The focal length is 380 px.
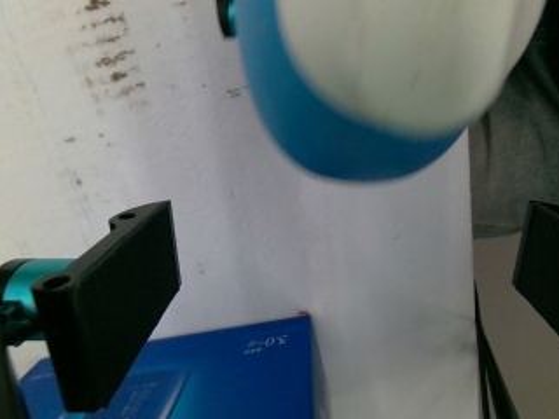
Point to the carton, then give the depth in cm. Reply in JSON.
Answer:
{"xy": [222, 367], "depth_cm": 29.0}

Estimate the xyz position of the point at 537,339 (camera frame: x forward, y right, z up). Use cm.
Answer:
(109.2, 79.1, -40.1)

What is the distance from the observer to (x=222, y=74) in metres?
0.27

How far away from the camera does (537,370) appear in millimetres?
1131

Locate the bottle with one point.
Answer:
(336,131)

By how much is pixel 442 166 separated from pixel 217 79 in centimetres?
17.9

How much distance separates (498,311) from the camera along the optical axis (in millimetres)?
1067

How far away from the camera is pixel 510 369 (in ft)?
3.72

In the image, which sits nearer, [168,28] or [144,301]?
[144,301]

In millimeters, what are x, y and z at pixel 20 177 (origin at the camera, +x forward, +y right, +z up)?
(303, -195, 24)

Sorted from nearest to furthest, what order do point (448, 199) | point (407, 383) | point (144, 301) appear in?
1. point (144, 301)
2. point (448, 199)
3. point (407, 383)

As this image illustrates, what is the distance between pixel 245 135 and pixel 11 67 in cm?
16.5

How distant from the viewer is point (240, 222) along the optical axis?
306 millimetres

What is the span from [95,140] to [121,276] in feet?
0.80

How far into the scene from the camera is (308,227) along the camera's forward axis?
1.001 ft

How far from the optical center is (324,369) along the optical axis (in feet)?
1.16

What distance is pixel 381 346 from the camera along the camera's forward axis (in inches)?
13.49

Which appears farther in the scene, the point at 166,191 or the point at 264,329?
the point at 264,329

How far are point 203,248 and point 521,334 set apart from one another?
3.822 feet
